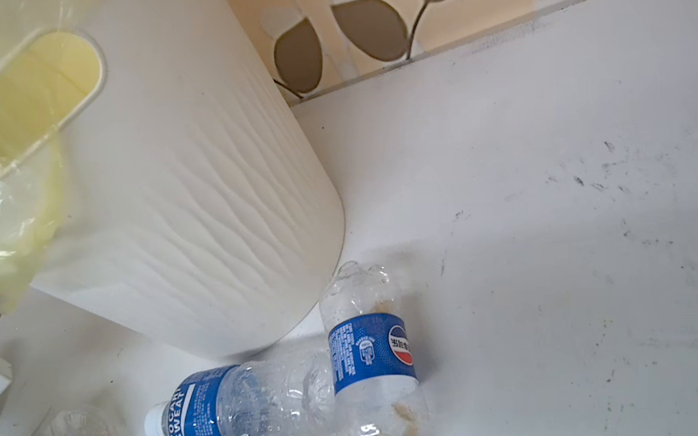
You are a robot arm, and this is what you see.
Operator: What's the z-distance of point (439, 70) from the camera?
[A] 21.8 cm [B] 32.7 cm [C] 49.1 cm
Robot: C
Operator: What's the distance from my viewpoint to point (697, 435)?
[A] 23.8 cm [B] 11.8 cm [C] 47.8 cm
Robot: A
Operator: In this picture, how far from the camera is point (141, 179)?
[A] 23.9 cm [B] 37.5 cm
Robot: A
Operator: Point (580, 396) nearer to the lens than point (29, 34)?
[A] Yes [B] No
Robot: B
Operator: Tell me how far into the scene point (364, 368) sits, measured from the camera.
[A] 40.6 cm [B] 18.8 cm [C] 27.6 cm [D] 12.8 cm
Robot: C
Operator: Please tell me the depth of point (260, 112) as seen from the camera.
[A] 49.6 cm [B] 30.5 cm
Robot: B
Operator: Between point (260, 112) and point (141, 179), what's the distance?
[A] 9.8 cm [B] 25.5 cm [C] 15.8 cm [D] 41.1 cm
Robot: A
